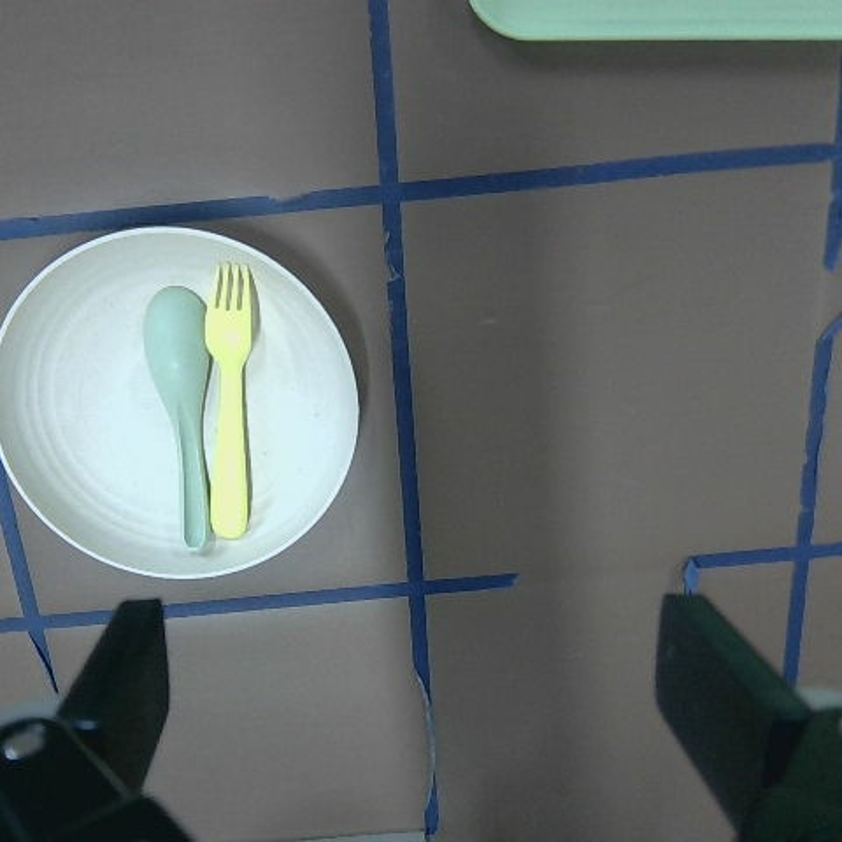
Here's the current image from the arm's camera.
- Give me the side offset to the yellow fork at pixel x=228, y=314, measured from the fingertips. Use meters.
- left by 0.082 m
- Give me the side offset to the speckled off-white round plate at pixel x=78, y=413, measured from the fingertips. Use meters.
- left by 0.172 m
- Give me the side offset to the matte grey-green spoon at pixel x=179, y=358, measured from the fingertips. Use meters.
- left by 0.110 m
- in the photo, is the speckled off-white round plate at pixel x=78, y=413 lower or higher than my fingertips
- higher
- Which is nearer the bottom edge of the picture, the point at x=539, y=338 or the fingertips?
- the fingertips
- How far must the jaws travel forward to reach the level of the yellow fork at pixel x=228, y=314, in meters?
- 0.283 m
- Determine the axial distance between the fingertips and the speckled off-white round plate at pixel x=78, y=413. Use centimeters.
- 30.2 cm
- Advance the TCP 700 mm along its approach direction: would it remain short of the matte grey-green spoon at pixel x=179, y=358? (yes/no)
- no
